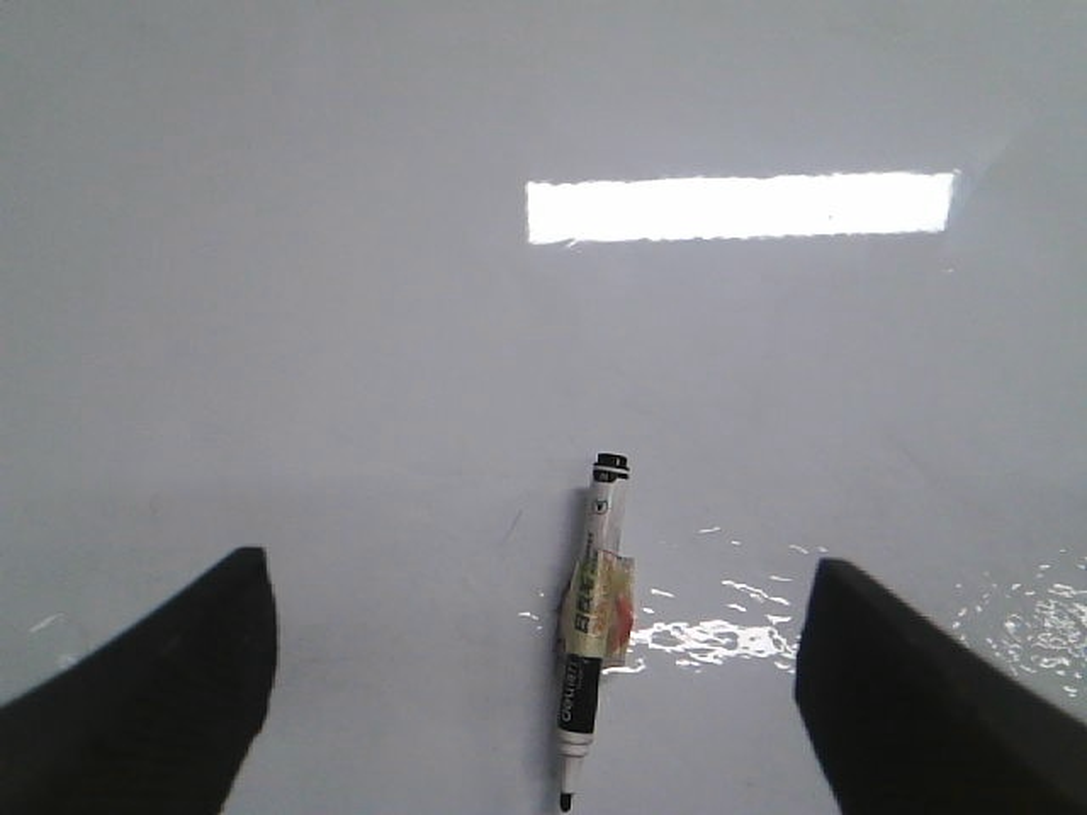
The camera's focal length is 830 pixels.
If the marker at pixel column 605, row 508 rolls and bumps the bright rectangular light at pixel column 858, row 202, does the bright rectangular light at pixel column 858, row 202 get pushed left or right as the camera sees it? Return JSON. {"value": "right"}
From the camera's view, can you rule out the marker at pixel column 605, row 508 being to the right of the bright rectangular light at pixel column 858, row 202? Return JSON. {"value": "yes"}
In a Cartesian frame with y pointing up over the image, would subtracting the y of the marker at pixel column 605, row 508 from the y of the bright rectangular light at pixel column 858, row 202 give a negative or positive number? Return JSON. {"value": "positive"}
